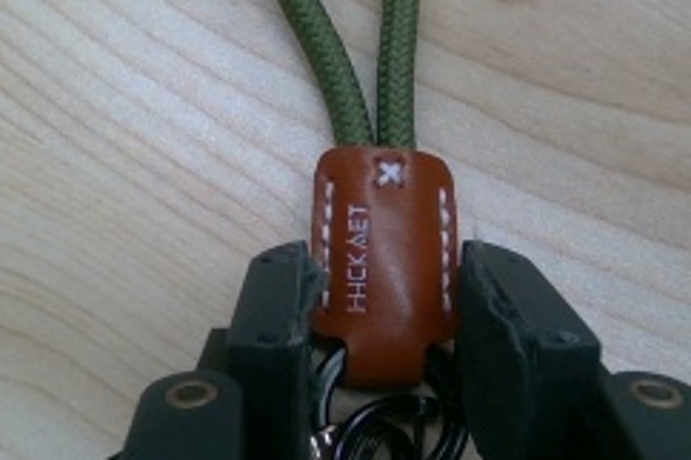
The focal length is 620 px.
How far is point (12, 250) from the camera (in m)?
0.114
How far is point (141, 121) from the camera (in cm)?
11.9
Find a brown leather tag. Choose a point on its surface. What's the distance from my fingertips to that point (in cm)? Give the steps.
Where the fingertips would meet: pixel (384, 298), depth ≈ 11.2 cm
Brown leather tag: pixel (384, 232), depth ≈ 8.9 cm
Forward = object depth - fingertip depth = 8.9 - 11.2 = -2.3 cm
Right of the fingertips ≈ -0.2 cm
Down from the fingertips ≈ -1.1 cm
Straight-line distance = √(forward² + right² + down²) = √((-2.3)² + (-0.2)² + (-1.1)²) = 2.6 cm
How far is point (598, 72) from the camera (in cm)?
12.0
